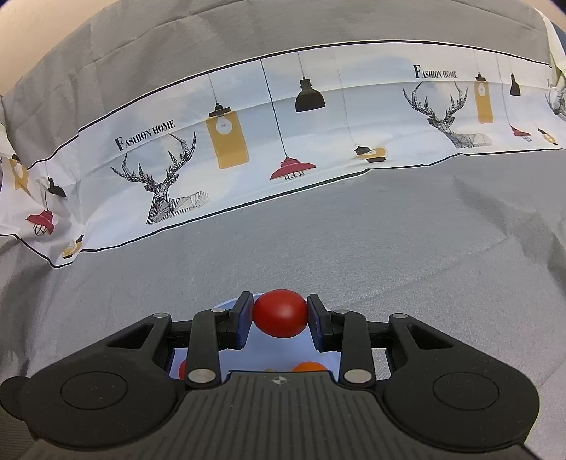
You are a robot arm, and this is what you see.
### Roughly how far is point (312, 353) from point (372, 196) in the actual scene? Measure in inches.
9.3 in

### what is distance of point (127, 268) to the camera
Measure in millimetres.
357 mm

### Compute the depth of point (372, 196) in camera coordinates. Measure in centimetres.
36.2 cm

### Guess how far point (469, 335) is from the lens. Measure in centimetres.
20.3 cm

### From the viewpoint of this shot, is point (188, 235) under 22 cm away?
No

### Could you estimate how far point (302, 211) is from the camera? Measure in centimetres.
36.9 cm

